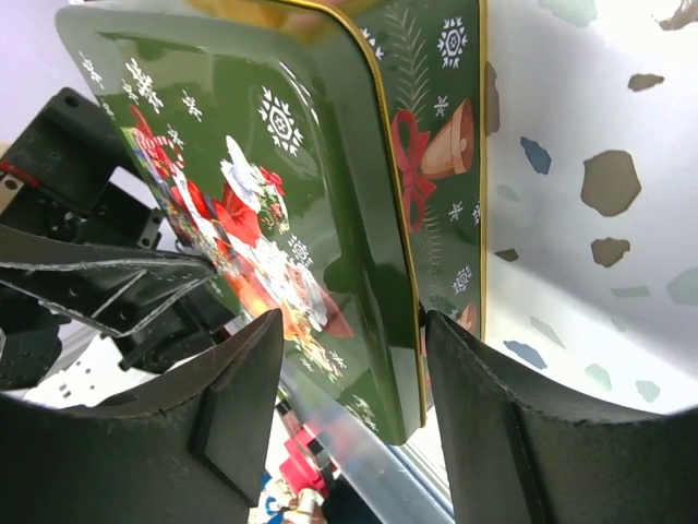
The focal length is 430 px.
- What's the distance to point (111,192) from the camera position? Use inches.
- 11.0 in, roughly.
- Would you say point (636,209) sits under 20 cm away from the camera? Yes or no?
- yes
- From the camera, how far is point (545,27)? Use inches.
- It's 3.8 in away.
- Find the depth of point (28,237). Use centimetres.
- Roughly 21.2 cm from the viewpoint.
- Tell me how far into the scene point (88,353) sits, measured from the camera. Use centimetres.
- About 45.3 cm from the camera.
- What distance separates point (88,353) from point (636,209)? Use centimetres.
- Looks like 50.8 cm.
